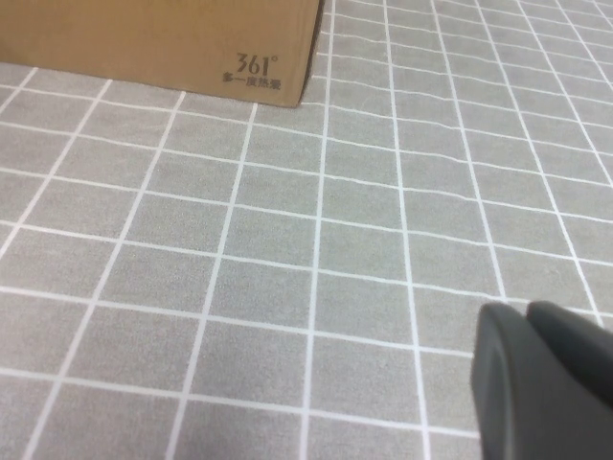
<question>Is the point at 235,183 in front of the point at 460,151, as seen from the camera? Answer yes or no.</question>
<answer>Yes</answer>
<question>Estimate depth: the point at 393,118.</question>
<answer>414mm</answer>
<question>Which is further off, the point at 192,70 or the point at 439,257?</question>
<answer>The point at 192,70</answer>
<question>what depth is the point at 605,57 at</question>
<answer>559mm</answer>
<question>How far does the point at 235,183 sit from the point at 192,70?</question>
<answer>91mm</answer>
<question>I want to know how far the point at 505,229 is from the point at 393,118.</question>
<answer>121mm</answer>
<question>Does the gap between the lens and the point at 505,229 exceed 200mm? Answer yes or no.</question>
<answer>Yes</answer>
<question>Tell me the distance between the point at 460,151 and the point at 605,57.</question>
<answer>272mm</answer>
